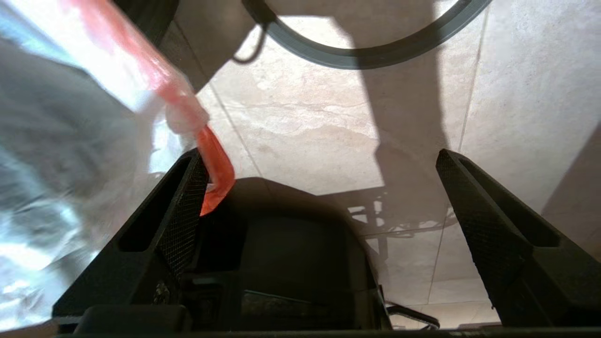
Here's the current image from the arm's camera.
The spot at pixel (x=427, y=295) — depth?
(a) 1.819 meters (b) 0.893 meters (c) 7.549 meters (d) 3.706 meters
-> b
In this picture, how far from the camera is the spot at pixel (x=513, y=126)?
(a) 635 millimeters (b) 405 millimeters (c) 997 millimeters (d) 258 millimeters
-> b
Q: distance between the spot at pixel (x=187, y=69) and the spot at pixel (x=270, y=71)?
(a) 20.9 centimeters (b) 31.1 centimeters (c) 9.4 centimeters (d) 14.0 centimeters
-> c
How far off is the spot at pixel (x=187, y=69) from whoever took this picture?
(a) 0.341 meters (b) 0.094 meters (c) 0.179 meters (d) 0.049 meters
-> a
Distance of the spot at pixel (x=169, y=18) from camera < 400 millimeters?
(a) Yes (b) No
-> a
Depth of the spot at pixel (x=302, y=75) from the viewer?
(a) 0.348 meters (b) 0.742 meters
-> a
